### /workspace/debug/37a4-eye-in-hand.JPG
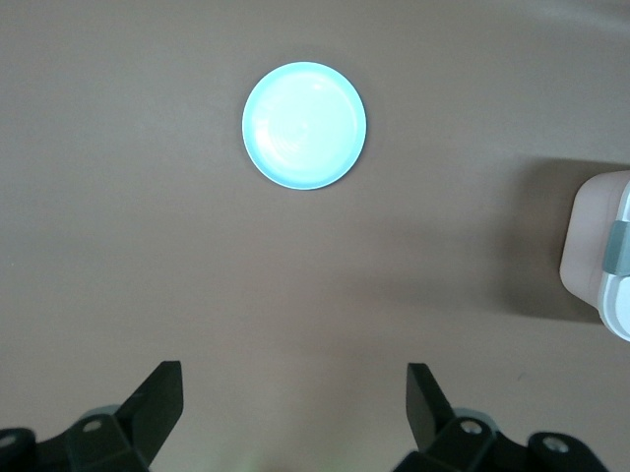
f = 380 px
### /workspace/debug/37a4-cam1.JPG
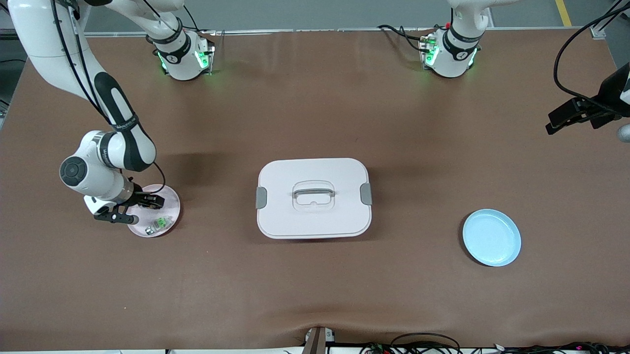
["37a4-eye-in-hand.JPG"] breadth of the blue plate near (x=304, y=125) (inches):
7.4
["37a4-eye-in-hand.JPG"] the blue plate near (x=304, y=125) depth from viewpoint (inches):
22.9
